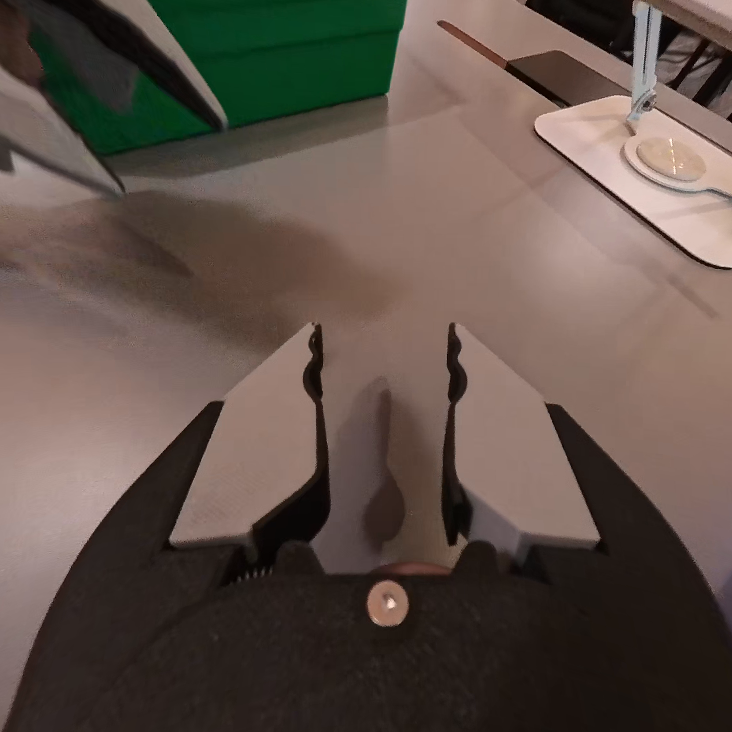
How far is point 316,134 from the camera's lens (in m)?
0.31

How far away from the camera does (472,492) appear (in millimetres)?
69

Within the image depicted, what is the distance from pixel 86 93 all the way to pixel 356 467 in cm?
29.4

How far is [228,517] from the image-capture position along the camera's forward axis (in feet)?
0.22

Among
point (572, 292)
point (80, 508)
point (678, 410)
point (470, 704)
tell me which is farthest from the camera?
point (572, 292)

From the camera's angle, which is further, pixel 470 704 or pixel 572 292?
pixel 572 292

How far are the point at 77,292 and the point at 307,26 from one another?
0.25 m

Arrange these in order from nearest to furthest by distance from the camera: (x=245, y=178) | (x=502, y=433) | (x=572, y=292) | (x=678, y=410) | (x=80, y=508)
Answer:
1. (x=502, y=433)
2. (x=80, y=508)
3. (x=678, y=410)
4. (x=572, y=292)
5. (x=245, y=178)

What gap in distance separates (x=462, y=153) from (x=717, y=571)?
336 millimetres

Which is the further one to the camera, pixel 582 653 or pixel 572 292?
pixel 572 292

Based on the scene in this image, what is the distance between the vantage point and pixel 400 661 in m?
0.04

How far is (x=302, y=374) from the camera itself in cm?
10.4

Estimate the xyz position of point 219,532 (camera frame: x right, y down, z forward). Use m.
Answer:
(-0.025, 0.029, 0.065)

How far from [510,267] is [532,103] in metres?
0.25

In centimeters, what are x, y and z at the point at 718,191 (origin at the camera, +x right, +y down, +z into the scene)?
(31.9, -15.8, 29.7)

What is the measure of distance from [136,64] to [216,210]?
5.00 inches

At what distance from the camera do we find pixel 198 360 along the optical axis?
201mm

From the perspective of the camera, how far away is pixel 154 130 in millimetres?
276

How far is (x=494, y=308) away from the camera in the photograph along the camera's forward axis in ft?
0.75

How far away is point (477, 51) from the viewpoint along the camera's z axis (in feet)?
1.36

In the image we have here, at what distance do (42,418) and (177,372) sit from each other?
2.42 inches

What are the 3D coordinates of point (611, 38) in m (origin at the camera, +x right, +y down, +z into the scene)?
(1.051, -1.392, 1.418)
